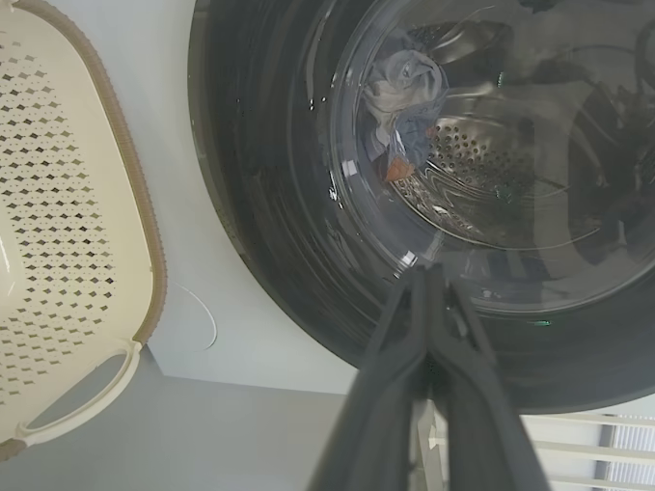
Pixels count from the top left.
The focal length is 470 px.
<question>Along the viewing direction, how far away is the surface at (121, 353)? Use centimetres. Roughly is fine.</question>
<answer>It's about 45 centimetres away.</answer>
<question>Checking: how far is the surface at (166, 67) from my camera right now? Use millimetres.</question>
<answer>Approximately 398 millimetres.</answer>
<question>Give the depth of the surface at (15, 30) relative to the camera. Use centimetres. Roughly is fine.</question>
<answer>It's 37 centimetres away.</answer>
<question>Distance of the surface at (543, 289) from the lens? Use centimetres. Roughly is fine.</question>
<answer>Roughly 38 centimetres.</answer>
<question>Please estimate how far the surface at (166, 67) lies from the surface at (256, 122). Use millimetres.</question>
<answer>It comes to 102 millimetres.</answer>
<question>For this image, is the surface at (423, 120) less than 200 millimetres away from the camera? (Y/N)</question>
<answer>N</answer>
